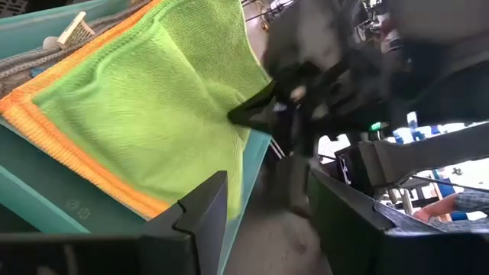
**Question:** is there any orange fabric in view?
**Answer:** yes, there's orange fabric in view.

**Question:** I need to point straight at the lime green towel at (145, 114). How much left/right, how much up/down? [mm]
**Answer:** left 81 millimeters and up 13 millimeters

**Question:** Check whether the yellow-orange towel at (72, 156) lies right of the TCP.
**Answer:** nope

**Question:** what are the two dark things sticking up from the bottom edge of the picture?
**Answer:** those are the black jaws of the gripper the camera is on.

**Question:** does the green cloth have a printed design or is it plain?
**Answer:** it's plain, with a soft, fuzzy-looking surface.

**Question:** how far till the fingertips are even with the yellow-orange towel at (72, 156)
[mm]
**Answer:** 29 millimeters

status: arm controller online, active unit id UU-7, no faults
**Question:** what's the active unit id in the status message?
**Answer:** the active unit id is UU-7.

